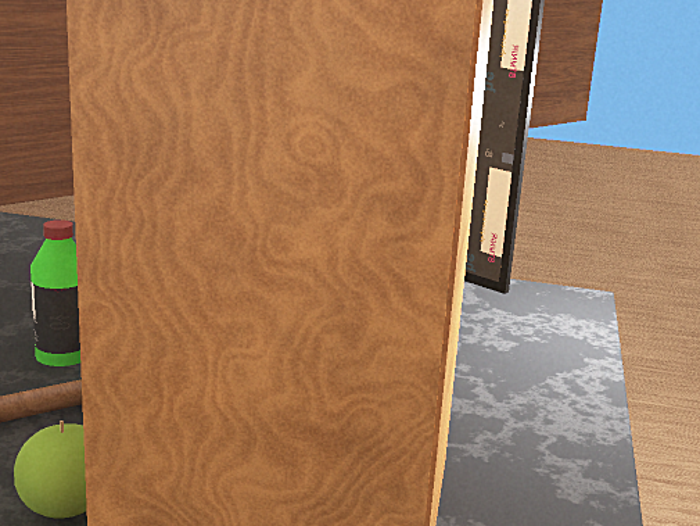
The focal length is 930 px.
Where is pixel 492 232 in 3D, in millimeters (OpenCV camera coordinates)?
(153, -33, 992)

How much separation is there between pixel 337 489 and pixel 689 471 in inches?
64.30

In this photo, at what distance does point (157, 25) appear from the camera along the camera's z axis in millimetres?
539

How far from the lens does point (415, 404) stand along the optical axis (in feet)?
1.942

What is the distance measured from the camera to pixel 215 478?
25.09 inches

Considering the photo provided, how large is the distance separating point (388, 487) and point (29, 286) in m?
0.777

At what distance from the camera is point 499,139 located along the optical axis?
95.9cm

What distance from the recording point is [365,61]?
0.525 meters

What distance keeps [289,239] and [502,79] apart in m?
0.452

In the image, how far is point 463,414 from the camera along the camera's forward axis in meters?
0.982

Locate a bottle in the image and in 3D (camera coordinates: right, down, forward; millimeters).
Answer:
[56, 297], at (-315, 37, 1004)

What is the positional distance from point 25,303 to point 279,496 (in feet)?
2.202

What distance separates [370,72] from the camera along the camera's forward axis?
527mm

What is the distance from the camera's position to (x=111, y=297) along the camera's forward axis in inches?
23.81

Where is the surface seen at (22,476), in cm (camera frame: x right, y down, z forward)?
(-26.1, 17.1, 75.2)
